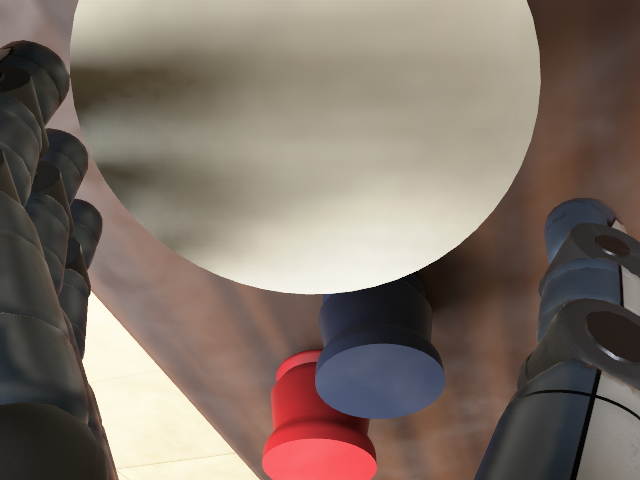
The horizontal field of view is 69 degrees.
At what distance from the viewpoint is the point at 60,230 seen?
0.102 meters

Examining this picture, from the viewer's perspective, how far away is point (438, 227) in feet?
0.390

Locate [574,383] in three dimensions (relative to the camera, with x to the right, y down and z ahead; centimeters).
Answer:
(4.3, 2.4, 7.9)

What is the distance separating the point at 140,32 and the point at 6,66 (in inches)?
1.25

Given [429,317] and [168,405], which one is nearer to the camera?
[429,317]

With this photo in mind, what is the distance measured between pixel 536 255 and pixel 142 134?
7.34 inches

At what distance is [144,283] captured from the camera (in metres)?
0.242

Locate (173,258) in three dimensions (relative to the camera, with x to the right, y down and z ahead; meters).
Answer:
(-0.072, 0.009, 0.230)

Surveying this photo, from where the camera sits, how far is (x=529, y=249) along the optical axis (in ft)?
0.719

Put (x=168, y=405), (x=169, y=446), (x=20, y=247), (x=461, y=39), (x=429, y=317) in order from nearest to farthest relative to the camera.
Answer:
(x=20, y=247) < (x=461, y=39) < (x=429, y=317) < (x=168, y=405) < (x=169, y=446)

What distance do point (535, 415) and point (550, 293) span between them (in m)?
0.040

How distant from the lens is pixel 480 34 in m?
0.089

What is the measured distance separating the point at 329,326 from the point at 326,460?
0.078 m

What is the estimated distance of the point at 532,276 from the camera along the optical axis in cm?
23.0

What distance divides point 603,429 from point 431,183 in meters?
0.060

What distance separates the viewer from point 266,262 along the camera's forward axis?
0.421ft

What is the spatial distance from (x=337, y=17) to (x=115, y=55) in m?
0.045

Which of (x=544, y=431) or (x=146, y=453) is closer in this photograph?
(x=544, y=431)

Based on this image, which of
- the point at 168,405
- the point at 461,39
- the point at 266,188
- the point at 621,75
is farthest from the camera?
the point at 168,405

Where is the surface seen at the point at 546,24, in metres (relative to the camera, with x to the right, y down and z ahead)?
(0.076, -0.072, 0.157)

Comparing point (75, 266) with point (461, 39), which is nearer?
point (461, 39)

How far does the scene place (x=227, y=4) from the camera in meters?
0.087

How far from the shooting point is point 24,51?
106mm
